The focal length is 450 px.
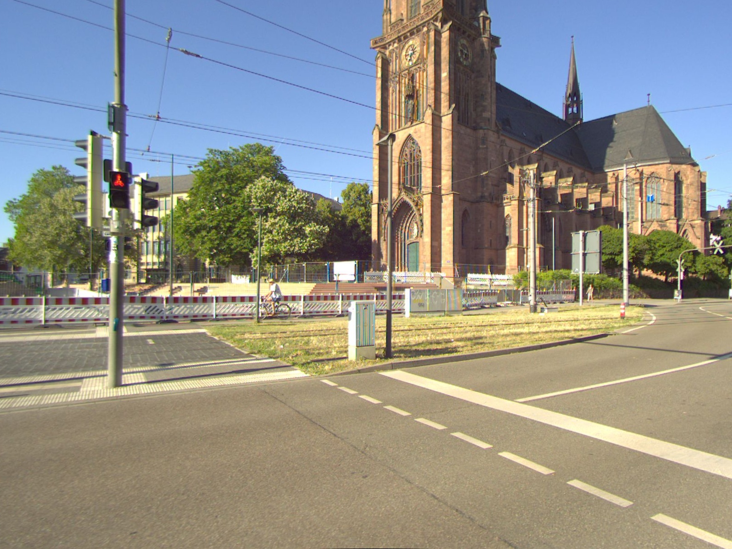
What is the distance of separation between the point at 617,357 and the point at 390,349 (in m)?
5.07

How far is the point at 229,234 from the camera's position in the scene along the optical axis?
54.6 metres

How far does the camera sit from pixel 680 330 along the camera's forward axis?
49.5 feet

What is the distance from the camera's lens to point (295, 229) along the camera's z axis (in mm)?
52272

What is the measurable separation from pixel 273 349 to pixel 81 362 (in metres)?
4.04

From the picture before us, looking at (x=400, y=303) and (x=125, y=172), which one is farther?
(x=400, y=303)

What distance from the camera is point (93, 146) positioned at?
700 cm

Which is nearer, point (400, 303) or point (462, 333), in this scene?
point (462, 333)

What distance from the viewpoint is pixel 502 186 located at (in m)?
58.1

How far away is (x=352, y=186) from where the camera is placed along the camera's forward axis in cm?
7761

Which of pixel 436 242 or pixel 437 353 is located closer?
pixel 437 353

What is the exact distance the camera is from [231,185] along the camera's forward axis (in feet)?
181

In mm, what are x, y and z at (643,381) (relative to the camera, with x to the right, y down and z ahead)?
(4566, 1688, 7262)

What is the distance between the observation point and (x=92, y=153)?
6.96 m

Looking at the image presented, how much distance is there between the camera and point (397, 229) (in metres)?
58.3

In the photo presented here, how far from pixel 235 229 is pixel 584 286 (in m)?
37.6

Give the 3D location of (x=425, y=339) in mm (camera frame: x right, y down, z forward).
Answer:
(1734, 1818, 13027)

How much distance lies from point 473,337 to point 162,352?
8.56m

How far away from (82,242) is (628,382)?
7100 centimetres

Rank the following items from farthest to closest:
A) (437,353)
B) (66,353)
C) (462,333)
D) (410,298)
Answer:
(410,298) > (462,333) > (66,353) > (437,353)

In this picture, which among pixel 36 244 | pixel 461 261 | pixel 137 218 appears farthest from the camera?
pixel 36 244

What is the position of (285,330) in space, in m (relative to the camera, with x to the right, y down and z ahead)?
(-2.84, 1.90, 16.02)

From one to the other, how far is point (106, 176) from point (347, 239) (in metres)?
67.1
